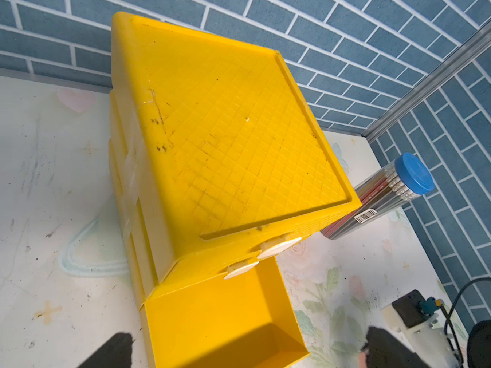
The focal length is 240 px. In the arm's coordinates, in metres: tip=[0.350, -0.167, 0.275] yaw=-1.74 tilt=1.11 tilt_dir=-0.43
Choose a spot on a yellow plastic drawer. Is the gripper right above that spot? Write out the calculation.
Yellow plastic drawer: at (231, 171)
Where the gripper would land: (154, 352)
Gap right in the image ≈ 0.006 m
Gap up in the image ≈ 0.106 m
Image right, in the arm's axes = (cos(yaw), sin(yaw)) = (cos(-1.74), sin(-1.74)) = (-0.168, -0.986)
Image up, in the arm's axes = (-sin(yaw), cos(yaw)) = (0.986, -0.168)
Move = gap right × image right + gap up × image up = 0.006 × (-0.168, -0.986) + 0.106 × (0.986, -0.168) = (0.104, -0.024) m
New position = tip + move = (0.350, -0.167) + (0.104, -0.024) = (0.454, -0.191) m
Length of the move = √(0.104² + (-0.024)²) = 0.107 m
Lined up (within 0.02 m)? 0.107 ≥ 0.02, so no
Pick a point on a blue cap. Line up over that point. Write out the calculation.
Blue cap: at (413, 173)
Where the gripper would land: (154, 352)
Gap right in the image ≈ 0.311 m
Gap up in the image ≈ 0.218 m
Image right, in the arm's axes = (cos(yaw), sin(yaw)) = (cos(-1.74), sin(-1.74)) = (-0.168, -0.986)
Image up, in the arm's axes = (-sin(yaw), cos(yaw)) = (0.986, -0.168)
Move = gap right × image right + gap up × image up = 0.311 × (-0.168, -0.986) + 0.218 × (0.986, -0.168) = (0.163, -0.343) m
New position = tip + move = (0.350, -0.167) + (0.163, -0.343) = (0.513, -0.510) m
Length of the move = √(0.163² + (-0.343)²) = 0.380 m
Lined up before moving (within 0.02 m)? 0.380 ≥ 0.02, so no
